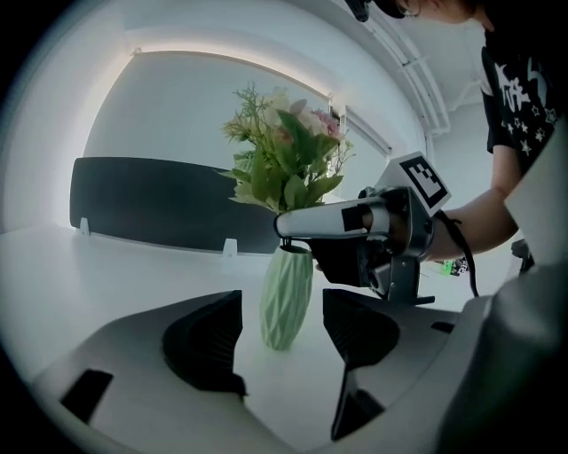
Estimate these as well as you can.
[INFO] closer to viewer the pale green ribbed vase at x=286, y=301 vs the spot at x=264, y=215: pale green ribbed vase at x=286, y=301
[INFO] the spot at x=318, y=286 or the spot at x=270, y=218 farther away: spot at x=270, y=218
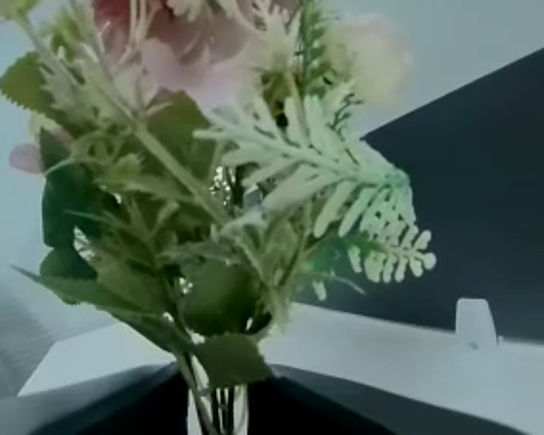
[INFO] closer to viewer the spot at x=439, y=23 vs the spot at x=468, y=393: spot at x=468, y=393
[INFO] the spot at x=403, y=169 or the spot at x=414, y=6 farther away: spot at x=414, y=6
